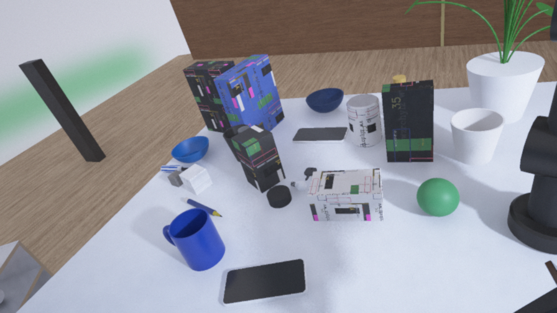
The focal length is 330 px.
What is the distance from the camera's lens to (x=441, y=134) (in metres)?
0.76

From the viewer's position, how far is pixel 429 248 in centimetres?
52.1

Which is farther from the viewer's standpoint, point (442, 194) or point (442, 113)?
point (442, 113)

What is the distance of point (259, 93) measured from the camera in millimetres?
914

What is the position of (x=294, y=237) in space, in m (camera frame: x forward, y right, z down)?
(0.611, 0.030, 0.152)

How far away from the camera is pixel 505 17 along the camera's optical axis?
65.1cm

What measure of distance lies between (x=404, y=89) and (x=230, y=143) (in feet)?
1.42

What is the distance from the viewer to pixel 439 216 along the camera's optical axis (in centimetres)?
54.8

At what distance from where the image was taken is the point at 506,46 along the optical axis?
675 millimetres

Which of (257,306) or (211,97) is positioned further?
(211,97)

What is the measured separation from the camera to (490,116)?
640 mm

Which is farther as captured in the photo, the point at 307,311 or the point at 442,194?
the point at 442,194

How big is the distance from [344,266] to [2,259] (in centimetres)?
125.1

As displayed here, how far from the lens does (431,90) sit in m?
0.60

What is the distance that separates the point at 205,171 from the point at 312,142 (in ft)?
0.94

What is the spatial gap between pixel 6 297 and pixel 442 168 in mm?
1506

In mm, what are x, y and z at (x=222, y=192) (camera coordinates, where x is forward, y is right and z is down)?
(786, -134, 86)
